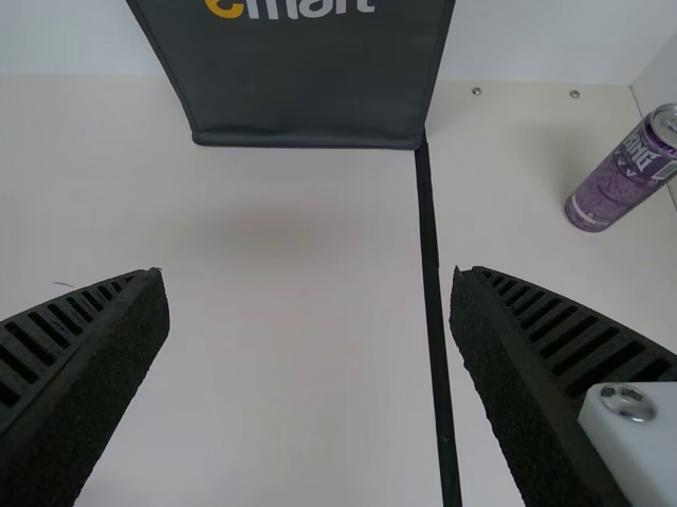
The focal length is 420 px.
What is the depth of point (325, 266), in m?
0.470
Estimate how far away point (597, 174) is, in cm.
44.7
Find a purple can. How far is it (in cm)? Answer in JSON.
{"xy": [623, 177], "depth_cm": 41.0}
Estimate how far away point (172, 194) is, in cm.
50.5
